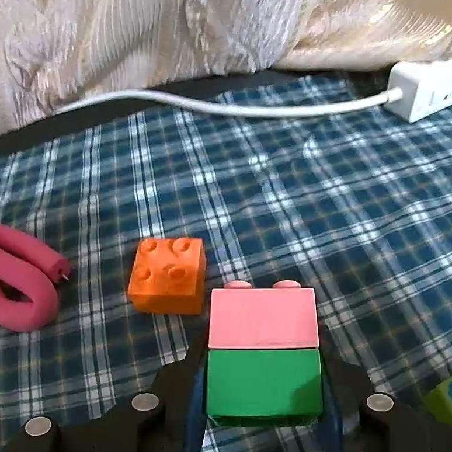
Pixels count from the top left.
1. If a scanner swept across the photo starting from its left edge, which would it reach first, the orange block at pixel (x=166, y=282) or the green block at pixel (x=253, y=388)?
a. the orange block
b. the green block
a
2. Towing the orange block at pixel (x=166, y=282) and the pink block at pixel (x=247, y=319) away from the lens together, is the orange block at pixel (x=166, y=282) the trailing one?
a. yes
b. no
b
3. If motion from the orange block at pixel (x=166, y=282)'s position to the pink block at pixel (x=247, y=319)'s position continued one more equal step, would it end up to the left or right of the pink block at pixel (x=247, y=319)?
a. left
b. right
b
